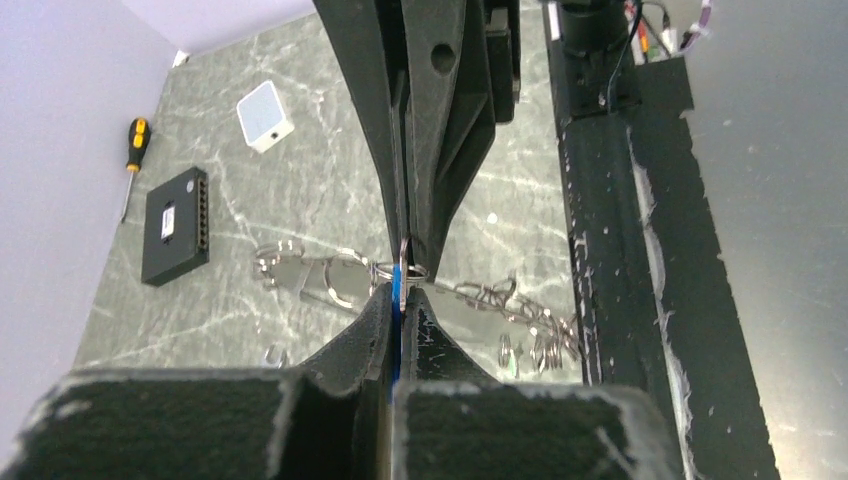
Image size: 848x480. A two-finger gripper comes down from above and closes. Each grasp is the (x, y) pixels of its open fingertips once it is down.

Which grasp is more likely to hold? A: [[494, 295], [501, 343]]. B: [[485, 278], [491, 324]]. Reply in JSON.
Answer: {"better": "B", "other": "finger_hits_object"}

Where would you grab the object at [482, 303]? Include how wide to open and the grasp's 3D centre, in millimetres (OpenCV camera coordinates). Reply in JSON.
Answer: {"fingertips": [[480, 320], [494, 279]], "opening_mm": 42, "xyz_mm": [62, 55, 415]}

